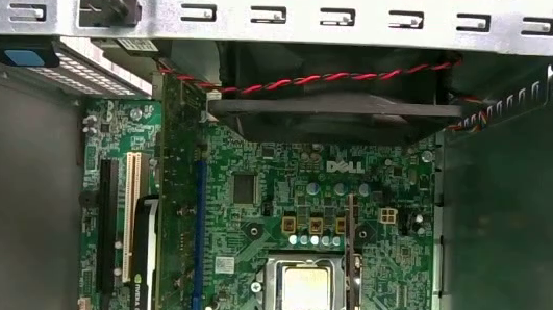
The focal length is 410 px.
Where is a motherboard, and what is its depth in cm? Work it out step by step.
Position in the image: (249, 283)
Edges: (81, 250), (433, 265)
Span in the image = √((433 − 81)² + (265 − 250)²) = 352 px
True span ≈ 24.4 cm
Depth = focal length × true span / span in the image = 410 × 24.4 / 352 = 28.4 cm
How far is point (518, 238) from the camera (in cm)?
18.5
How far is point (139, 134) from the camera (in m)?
0.28
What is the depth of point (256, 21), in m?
0.13
